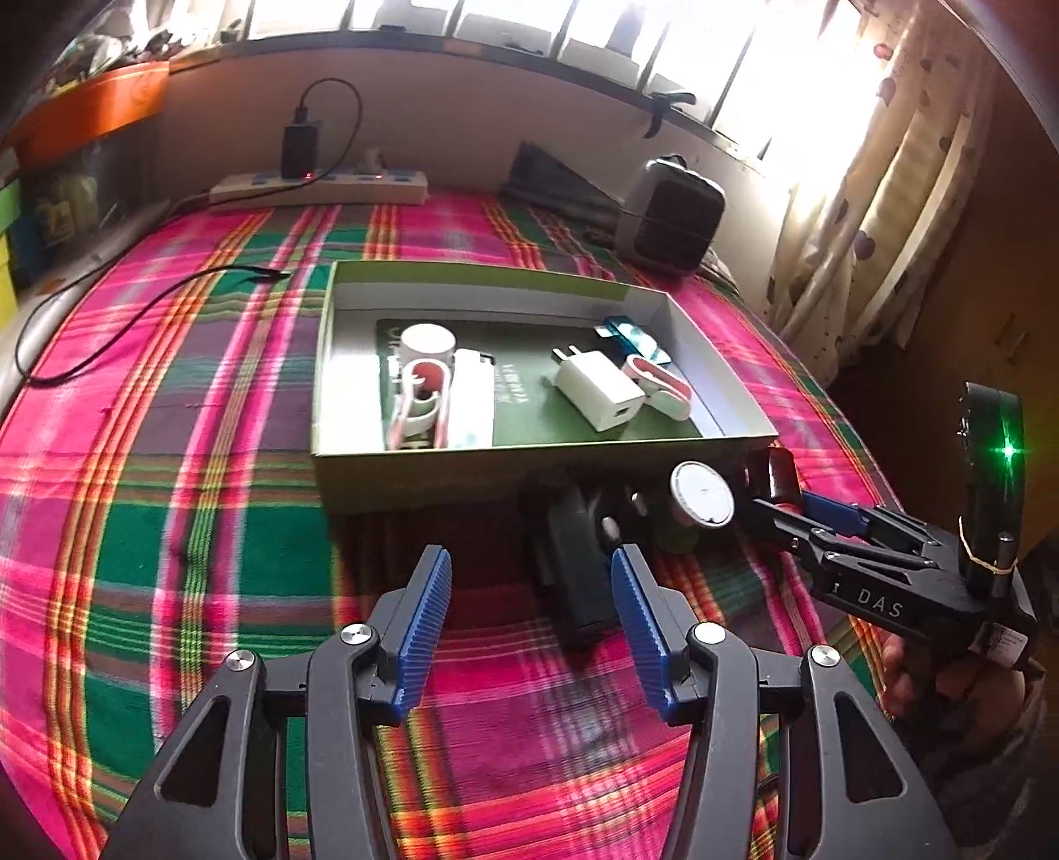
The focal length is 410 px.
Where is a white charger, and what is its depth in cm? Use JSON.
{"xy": [604, 395], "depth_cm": 20.4}
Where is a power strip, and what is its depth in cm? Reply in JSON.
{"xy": [347, 186], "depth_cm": 33.8}
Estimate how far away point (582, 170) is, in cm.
48.4
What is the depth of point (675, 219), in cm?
38.1
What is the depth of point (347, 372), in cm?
19.1
